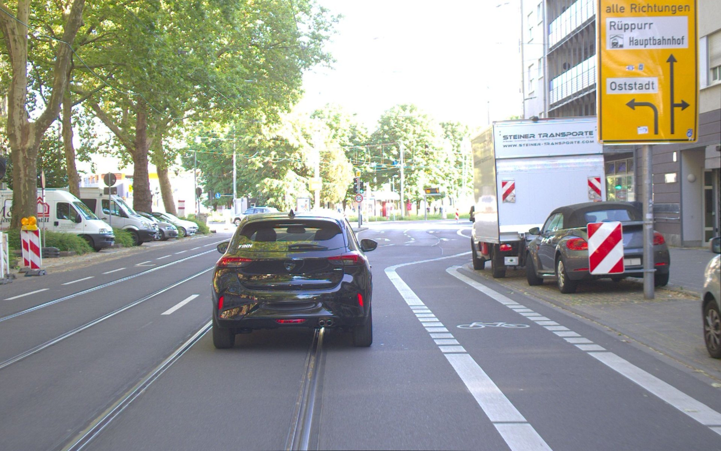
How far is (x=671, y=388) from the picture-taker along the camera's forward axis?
10.7 metres

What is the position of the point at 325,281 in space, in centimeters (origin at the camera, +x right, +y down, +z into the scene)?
(-32, 60, 1287)

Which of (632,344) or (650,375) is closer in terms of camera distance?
(650,375)

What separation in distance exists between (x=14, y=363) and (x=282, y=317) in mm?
2765

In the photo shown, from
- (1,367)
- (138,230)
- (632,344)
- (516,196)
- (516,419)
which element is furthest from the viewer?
(138,230)

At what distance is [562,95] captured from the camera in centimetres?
6336

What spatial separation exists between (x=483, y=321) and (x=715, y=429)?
315 inches

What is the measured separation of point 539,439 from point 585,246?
517 inches

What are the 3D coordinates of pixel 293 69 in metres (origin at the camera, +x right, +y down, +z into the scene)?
(-3.92, -9.12, 77.99)

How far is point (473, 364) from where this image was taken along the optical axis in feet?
40.3

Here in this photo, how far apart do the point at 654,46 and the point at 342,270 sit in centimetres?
826

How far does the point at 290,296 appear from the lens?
12.7 m

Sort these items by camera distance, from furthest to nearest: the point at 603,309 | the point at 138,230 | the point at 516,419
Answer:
the point at 138,230 → the point at 603,309 → the point at 516,419

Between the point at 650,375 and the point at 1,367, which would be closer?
the point at 650,375

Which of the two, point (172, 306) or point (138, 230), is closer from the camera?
point (172, 306)

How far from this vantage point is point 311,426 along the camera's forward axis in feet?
30.1

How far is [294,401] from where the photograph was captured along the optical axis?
10181 mm

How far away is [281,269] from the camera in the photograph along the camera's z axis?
1289 cm

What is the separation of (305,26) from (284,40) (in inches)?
110

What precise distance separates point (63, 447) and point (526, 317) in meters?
9.76

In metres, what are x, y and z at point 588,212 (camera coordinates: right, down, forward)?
(3.86, -0.15, 21.56)

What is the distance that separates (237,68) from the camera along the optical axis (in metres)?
68.4

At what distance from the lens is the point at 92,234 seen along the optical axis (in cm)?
4705
